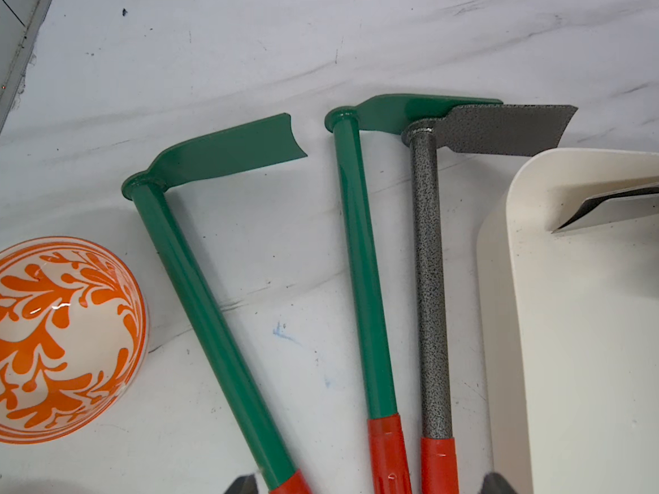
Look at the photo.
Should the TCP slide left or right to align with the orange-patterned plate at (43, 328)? left
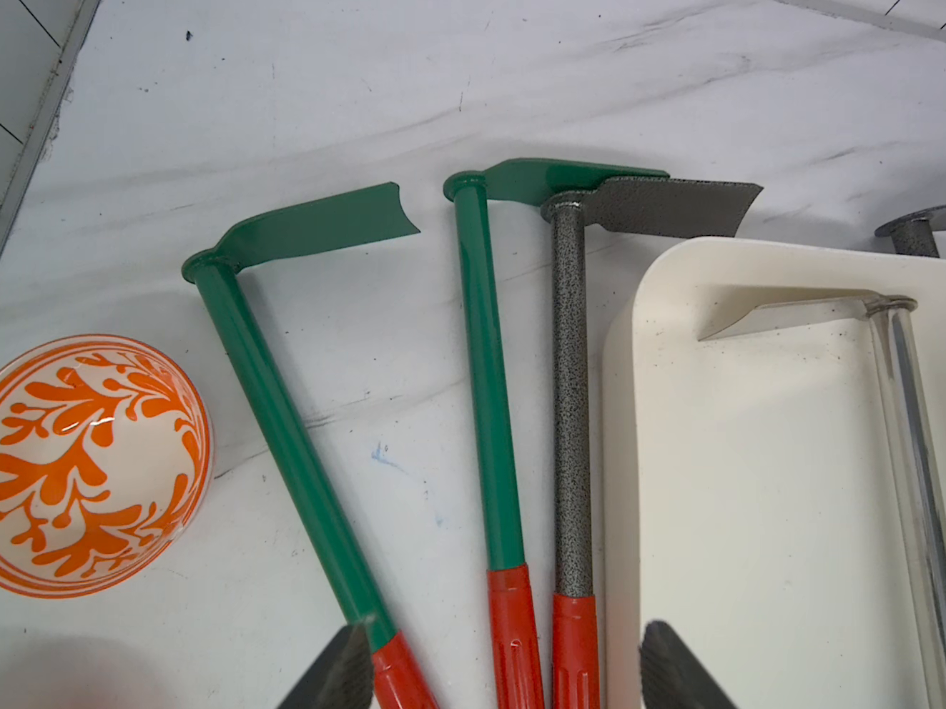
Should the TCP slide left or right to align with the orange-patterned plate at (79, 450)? left
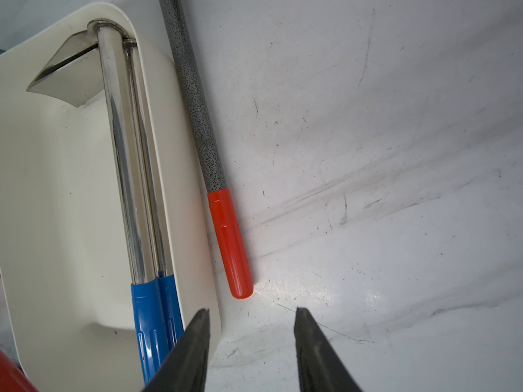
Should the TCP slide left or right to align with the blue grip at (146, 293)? left
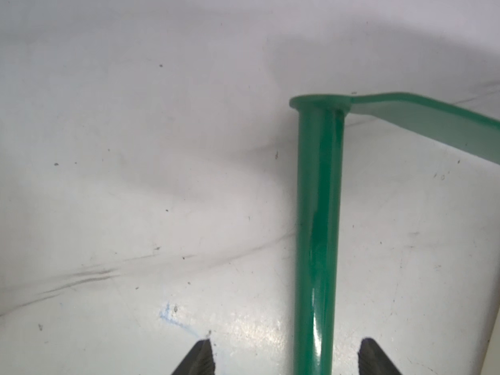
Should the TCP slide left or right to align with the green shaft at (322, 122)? right
